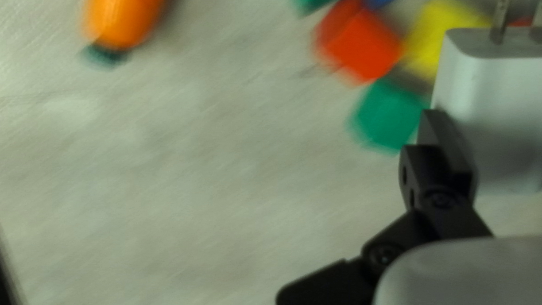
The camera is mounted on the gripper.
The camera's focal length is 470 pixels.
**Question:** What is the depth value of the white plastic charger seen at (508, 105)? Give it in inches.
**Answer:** 5.9 in

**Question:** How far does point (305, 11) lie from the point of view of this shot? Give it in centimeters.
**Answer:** 25.9 cm

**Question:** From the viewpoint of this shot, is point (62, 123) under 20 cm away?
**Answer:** nope

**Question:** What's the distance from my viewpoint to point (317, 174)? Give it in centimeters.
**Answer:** 35.6 cm

